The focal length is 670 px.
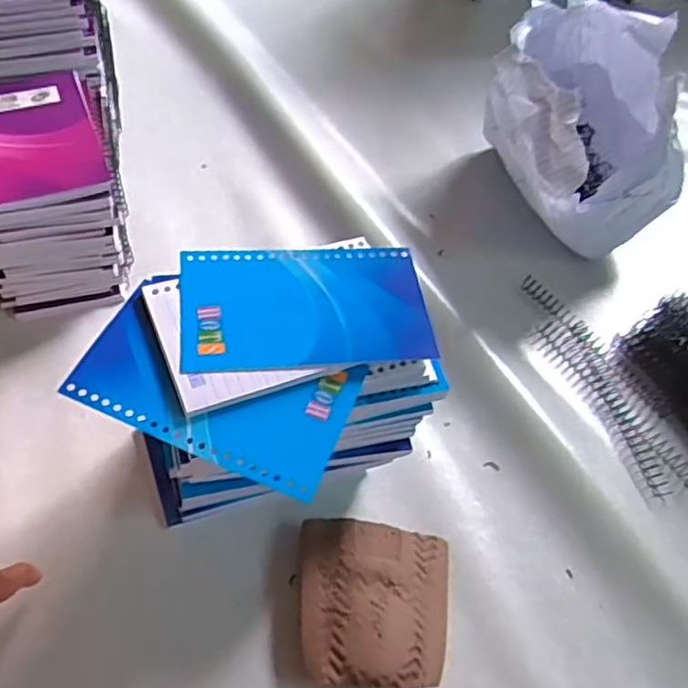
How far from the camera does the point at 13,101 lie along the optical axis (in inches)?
18.49

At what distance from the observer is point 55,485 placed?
42.4 centimetres

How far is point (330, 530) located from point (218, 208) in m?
0.317

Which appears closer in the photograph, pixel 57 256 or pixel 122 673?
pixel 122 673

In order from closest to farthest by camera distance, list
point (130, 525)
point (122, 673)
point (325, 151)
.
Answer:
1. point (122, 673)
2. point (130, 525)
3. point (325, 151)

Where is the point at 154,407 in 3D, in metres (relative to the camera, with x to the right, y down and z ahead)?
(-0.090, 0.030, 0.315)

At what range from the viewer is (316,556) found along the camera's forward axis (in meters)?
0.400

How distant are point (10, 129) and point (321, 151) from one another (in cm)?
27.3

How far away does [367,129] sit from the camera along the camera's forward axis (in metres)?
0.692

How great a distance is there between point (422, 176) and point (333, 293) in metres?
0.335

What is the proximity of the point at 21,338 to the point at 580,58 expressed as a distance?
571 mm

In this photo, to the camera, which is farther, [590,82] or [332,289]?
[590,82]

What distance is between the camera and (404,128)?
0.695 m

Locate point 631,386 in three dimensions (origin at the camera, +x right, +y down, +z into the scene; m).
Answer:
(0.217, 0.032, 0.521)

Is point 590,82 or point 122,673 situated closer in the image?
point 122,673

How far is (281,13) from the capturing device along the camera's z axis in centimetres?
78.8

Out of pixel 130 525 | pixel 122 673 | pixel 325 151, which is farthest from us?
pixel 325 151

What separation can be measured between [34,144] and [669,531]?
0.497m

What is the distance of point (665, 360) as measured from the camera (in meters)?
0.523

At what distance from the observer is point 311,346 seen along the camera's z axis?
33.9 cm

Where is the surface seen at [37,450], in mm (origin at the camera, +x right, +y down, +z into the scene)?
(-204, 70, 436)

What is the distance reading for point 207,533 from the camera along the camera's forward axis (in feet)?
1.361

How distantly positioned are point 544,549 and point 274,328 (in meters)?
0.238
